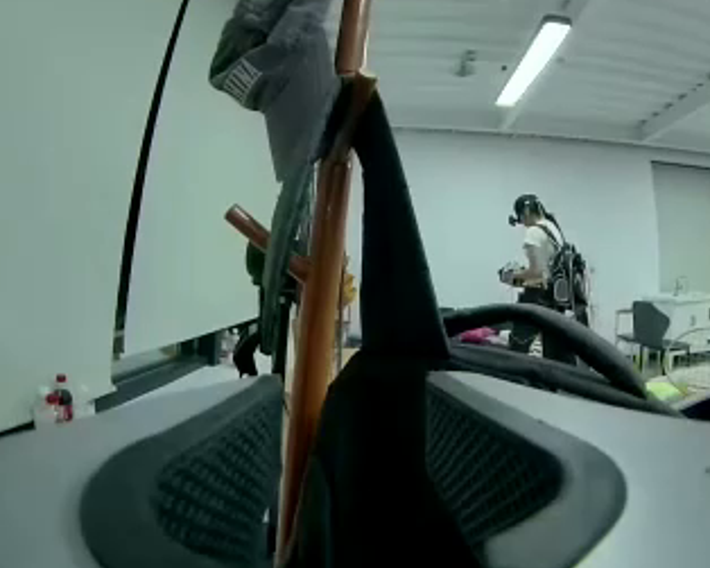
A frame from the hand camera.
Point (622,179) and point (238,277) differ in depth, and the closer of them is point (238,277).
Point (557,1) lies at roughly 165 cm from the camera.
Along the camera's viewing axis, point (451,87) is 306 cm out.
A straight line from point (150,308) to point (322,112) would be 132 cm long.
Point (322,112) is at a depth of 24 cm.
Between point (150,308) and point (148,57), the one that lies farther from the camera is point (150,308).
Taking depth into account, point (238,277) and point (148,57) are 135 cm apart.
